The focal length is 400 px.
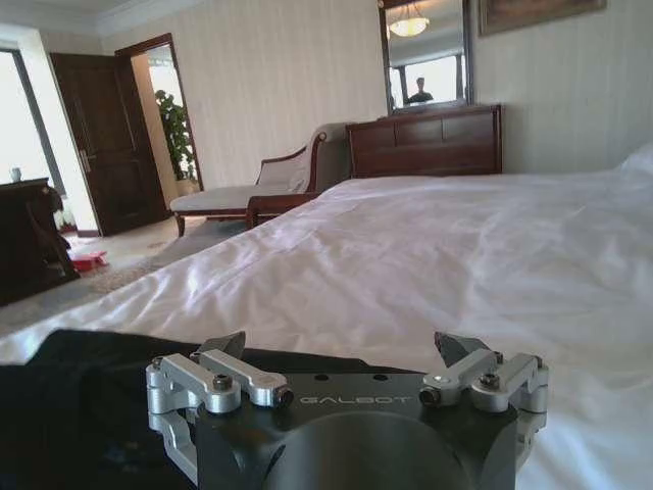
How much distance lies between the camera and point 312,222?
108.0 centimetres

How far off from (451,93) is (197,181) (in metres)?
3.073

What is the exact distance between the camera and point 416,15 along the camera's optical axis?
10.214 ft

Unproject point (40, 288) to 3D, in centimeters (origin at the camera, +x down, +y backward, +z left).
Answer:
(29.7, -291.3, 206.9)

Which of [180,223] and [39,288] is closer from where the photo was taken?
[39,288]

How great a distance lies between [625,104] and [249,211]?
2699mm

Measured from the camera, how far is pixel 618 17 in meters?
2.629

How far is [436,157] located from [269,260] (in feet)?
8.145

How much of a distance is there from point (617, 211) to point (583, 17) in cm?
273.5

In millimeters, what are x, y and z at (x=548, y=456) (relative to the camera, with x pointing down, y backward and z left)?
(158, -299, -171)

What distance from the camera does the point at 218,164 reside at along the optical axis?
4.497m

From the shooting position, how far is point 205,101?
4.310 m

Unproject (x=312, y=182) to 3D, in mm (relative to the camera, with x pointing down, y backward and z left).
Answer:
(-529, -3217, 72)

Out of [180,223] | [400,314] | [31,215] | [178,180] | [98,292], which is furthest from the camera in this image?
[178,180]

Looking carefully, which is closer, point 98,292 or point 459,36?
point 98,292

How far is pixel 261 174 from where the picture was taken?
4.157m

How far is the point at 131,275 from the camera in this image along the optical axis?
3.038 meters

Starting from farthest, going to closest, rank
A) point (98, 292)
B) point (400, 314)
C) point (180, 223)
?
point (180, 223), point (98, 292), point (400, 314)

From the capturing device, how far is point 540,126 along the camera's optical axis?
3011 mm

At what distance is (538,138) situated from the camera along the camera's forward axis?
3.041m

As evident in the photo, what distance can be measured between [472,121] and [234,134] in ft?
8.257

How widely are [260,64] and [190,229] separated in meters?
1.849

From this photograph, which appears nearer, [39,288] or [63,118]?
[39,288]
